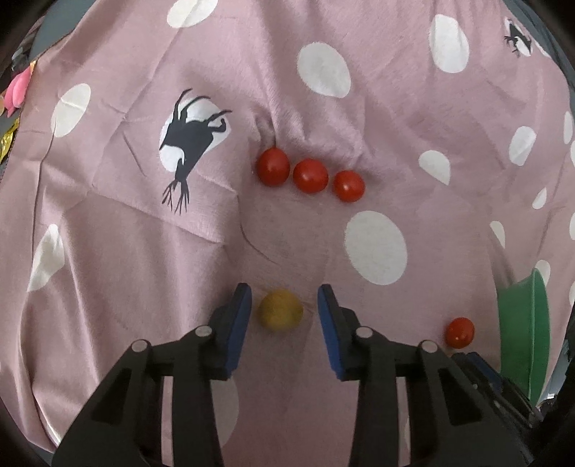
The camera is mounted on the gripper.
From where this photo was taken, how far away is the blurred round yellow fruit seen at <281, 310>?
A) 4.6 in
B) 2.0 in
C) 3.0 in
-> A)
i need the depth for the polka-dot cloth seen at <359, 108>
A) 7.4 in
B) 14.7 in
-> A)
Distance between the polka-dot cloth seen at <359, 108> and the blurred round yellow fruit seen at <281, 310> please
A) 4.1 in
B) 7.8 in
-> B)
